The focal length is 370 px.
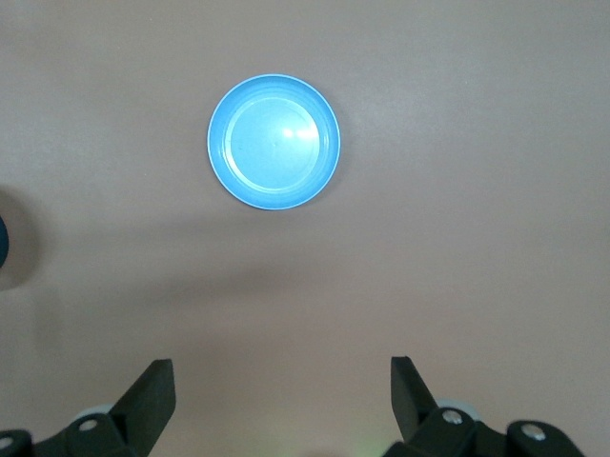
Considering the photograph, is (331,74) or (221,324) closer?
(331,74)

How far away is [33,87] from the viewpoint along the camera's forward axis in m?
0.556

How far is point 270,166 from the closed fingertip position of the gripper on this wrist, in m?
0.433

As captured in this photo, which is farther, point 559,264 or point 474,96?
point 559,264

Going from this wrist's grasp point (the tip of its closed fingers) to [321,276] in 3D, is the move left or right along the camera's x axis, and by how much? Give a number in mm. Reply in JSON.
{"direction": "right", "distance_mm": 34}

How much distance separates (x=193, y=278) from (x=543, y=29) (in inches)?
25.85

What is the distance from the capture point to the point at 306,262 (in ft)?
1.973

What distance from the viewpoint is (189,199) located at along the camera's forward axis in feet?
1.919

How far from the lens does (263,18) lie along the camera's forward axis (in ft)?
1.757

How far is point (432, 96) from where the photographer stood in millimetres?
553

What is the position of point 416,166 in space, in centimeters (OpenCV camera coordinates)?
(16.9, -9.9, 57.2)

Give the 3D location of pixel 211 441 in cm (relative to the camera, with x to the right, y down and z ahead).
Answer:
(-17.4, 38.3, 66.2)

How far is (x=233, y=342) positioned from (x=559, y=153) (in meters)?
0.607

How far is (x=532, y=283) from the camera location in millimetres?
605

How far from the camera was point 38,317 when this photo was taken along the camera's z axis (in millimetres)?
623

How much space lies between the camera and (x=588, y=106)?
55.3 cm

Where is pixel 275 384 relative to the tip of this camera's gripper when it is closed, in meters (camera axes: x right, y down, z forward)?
(-0.044, 0.209, 0.477)

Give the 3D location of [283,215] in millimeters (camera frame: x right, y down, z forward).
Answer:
(-38, -23, 588)

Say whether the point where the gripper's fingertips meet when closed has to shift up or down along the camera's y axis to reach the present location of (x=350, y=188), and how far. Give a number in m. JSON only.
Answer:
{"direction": "up", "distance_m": 0.124}

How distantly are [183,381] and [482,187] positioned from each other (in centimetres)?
59.7

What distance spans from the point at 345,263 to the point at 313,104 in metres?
0.252

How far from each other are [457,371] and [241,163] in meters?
0.505

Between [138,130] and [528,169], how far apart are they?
0.609 m

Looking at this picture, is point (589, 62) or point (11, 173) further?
point (11, 173)

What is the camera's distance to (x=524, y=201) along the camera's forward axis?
0.580 m
